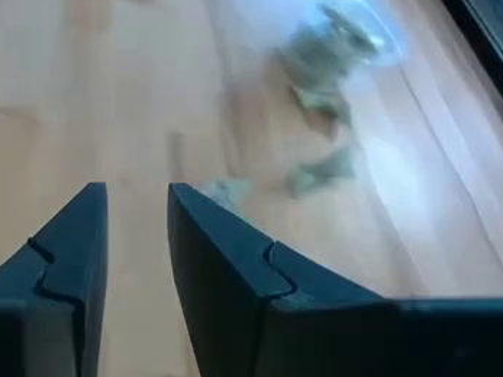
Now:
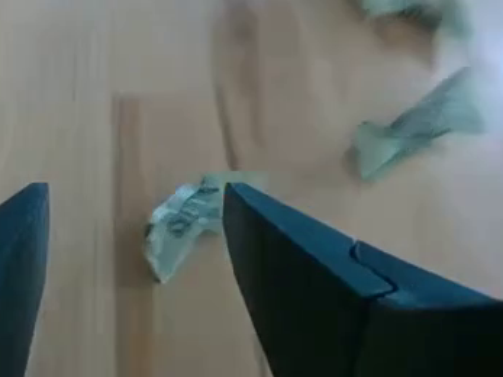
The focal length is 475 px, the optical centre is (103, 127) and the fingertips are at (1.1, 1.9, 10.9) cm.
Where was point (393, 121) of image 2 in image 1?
[311, 166]
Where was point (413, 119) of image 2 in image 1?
[321, 167]
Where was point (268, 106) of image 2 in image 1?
[249, 147]
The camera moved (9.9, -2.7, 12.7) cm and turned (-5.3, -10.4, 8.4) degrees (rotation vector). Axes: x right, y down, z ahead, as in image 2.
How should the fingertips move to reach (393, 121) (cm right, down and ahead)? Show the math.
Same point in image 1: (311, 166)
Lens distortion: small
Without the rotation = (311, 166) rotated by (5.3, 10.4, -8.4) degrees = (424, 83)
Shift in y = 83 − 121 = -38 px
Pixels from centre = 83 − 127 = -44 px
Depth = (focal length × move down − pixels from centre × move ahead) / shift = (475 × (-2.7) − (-44) × 12.7) / (-38) = (-1282.5 − (-558.8)) / (-38) = -723.7 / (-38) = 19.0 cm
Right of the camera = (x − centre x) × depth / focal length = (393 − 103) × 19.0 / 475 = 11.6 cm
Down from the camera = (y − centre y) × depth / focal length = (121 − 127) × 19.0 / 475 = -0.2 cm
From the fingertips = (right, down, depth) − fingertips = (11.6, -0.2, 19.0) − (1.1, 1.9, 10.9) = (10.5, -2.1, 8.1) cm
Between the fingers? no
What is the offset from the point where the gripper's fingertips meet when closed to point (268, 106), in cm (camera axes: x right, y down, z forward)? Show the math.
Same point in image 1: (249, 147)
Lens distortion: small
Without the rotation = (249, 147) rotated by (5.3, 10.4, -8.4) degrees = (349, 73)
Shift in x = 349 − 268 = 81 px
Pixels from centre = 349 − 103 = 246 px
Depth = (focal length × move right − pixels from centre × move ahead) / shift = (475 × 9.9 − 246 × 12.7) / 81 = (4702.5 − 3124.2) / 81 = 1578.3 / 81 = 19.5 cm
Right of the camera = (x − centre x) × depth / focal length = (268 − 103) × 19.5 / 475 = 6.8 cm
Down from the camera = (y − centre y) × depth / focal length = (106 − 127) × 19.5 / 475 = -0.9 cm
From the fingertips = (right, down, depth) − fingertips = (6.8, -0.9, 19.5) − (1.1, 1.9, 10.9) = (5.7, -2.8, 8.6) cm
Between the fingers? no
